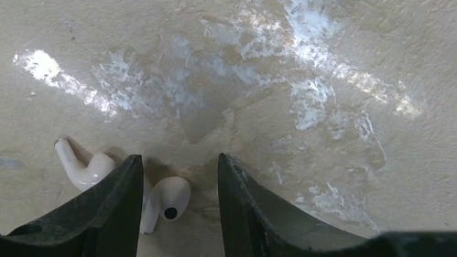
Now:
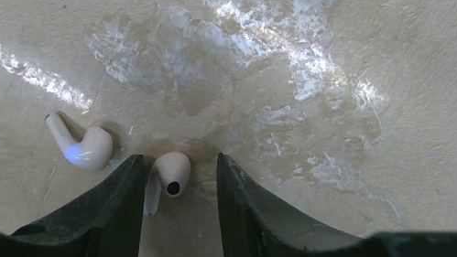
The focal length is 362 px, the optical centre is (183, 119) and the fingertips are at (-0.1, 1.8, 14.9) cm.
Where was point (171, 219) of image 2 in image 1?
[173, 243]
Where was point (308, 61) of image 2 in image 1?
[309, 91]
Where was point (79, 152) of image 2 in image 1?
[85, 176]
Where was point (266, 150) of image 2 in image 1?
[268, 178]
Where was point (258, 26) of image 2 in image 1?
[259, 56]
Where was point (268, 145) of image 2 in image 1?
[270, 174]
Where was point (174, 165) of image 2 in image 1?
[174, 188]
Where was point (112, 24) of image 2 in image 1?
[117, 54]
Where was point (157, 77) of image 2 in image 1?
[159, 105]
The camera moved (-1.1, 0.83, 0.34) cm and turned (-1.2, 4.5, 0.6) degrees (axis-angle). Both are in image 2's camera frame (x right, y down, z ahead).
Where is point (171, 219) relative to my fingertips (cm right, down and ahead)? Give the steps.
Same point in image 1: (173, 243)
Lens distortion: small
With the camera's turn undone = (173, 243) rotated by (1.2, -4.5, -0.6) degrees = (146, 235)
Disparity in x = 146 - 171 = -25 px
Pixels from centre = 146 - 183 = -37 px
Depth = (focal length * move right - pixels from centre * move ahead) / disparity = (362 * (-1.1) - (-37) * 0.34) / (-25) = (-398.2 - (-12.58)) / (-25) = -385.62 / (-25) = 15.4 cm
Right of the camera = (x - centre x) * depth / focal length = (171 - 183) * 15.4 / 362 = -0.5 cm
Down from the camera = (y - centre y) * depth / focal length = (219 - 119) * 15.4 / 362 = 4.3 cm
From the fingertips = (right, down, depth) - fingertips = (-0.5, 4.3, 15.4) - (-0.1, 1.8, 14.9) = (-0.4, 2.5, 0.5) cm
Would the fingertips close on that exact spot? no
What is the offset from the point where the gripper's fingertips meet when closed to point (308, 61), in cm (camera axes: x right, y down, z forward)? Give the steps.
Same point in image 1: (309, 91)
Lens distortion: small
With the camera's turn undone = (309, 91) rotated by (1.2, -4.5, -0.6) degrees = (278, 83)
Disparity in x = 278 - 308 = -30 px
Pixels from centre = 278 - 183 = 95 px
Depth = (focal length * move right - pixels from centre * move ahead) / disparity = (362 * (-1.1) - 95 * 0.34) / (-30) = (-398.2 - 32.3) / (-30) = -430.5 / (-30) = 14.3 cm
Right of the camera = (x - centre x) * depth / focal length = (308 - 183) * 14.3 / 362 = 4.9 cm
Down from the camera = (y - centre y) * depth / focal length = (61 - 119) * 14.3 / 362 = -2.3 cm
From the fingertips = (right, down, depth) - fingertips = (4.9, -2.3, 14.3) - (-0.1, 1.8, 14.9) = (5.0, -4.1, -0.6) cm
Would the fingertips close on that exact spot? no
